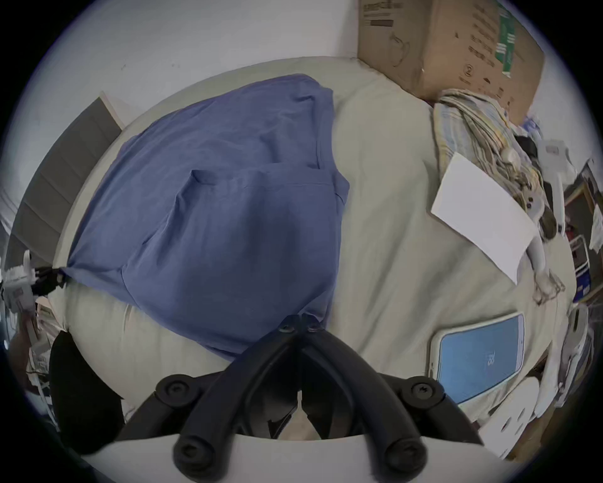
Relative to the camera, point (218, 272) sits at a depth of 137 millimetres.
Relative to the camera, point (349, 152) sits at a depth of 188 millimetres.
Relative to the camera, point (194, 155) sits at a depth of 211 millimetres.
Relative to the camera, point (225, 158) sits at a depth of 196 millimetres.
Relative to the camera, point (248, 119) sits at a depth of 237 millimetres.
Relative to the camera, point (326, 291) sits at a depth of 125 millimetres.
Point (287, 218) lies at roughly 151 millimetres from the camera.
